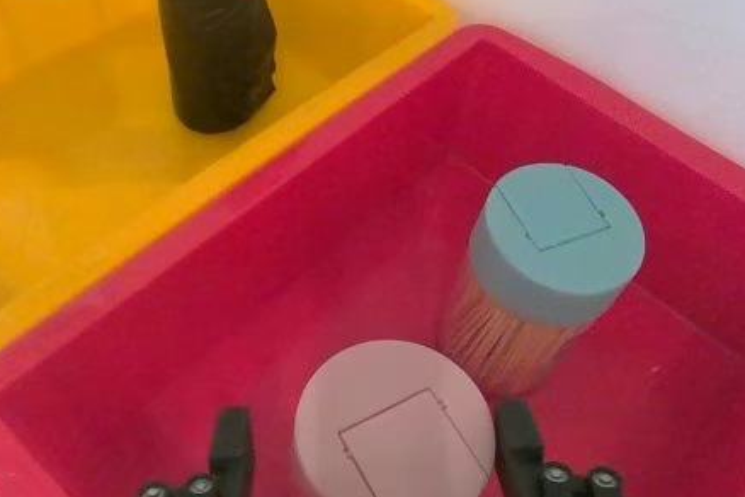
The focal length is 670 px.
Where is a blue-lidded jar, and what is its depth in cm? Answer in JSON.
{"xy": [555, 257], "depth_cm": 19.0}
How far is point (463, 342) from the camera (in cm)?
23.1
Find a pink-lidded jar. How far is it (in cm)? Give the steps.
Location: (393, 450)
Endpoints: (296, 409), (489, 475)
Span in the image = sqrt((489 - 296)^2 + (475 - 409)^2) = 204 px
Physical span ≈ 5.0 cm
Distance from the camera = focal length * physical span / span in the image = 670 * 5.0 / 204 = 16.4 cm
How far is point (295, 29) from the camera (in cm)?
33.1
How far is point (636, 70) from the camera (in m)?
0.273
